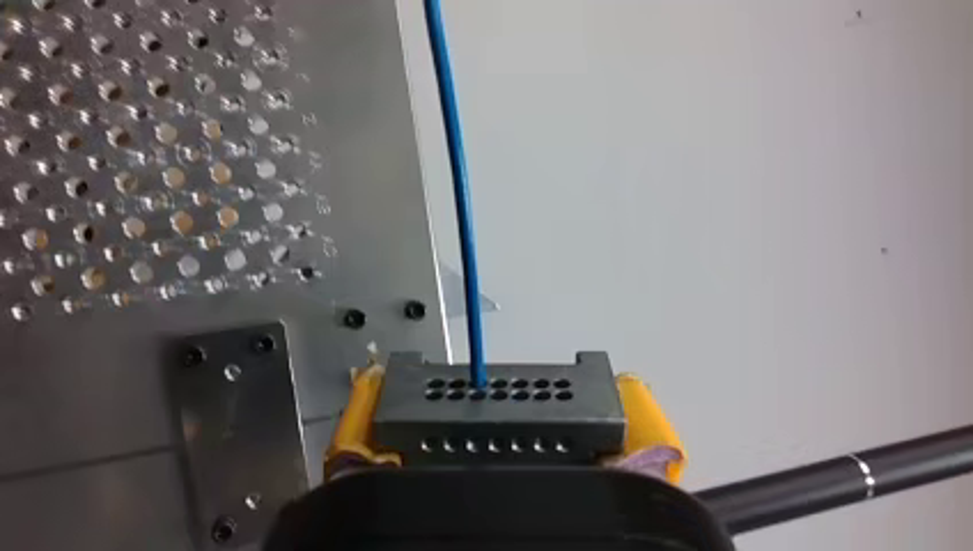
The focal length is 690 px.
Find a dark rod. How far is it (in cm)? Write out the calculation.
Location: (852, 471)
Edge pixels: (832, 460), (844, 504)
Size in the image = √((844 − 832)² + (504 − 460)²) = 46 px
Real size ≈ 2.7 cm
Depth = focal length × real size ÷ size in the image = 690 × 2.7 ÷ 46 = 40.5 cm
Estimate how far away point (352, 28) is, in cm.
33.0
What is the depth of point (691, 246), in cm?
40.5
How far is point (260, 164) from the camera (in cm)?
32.1
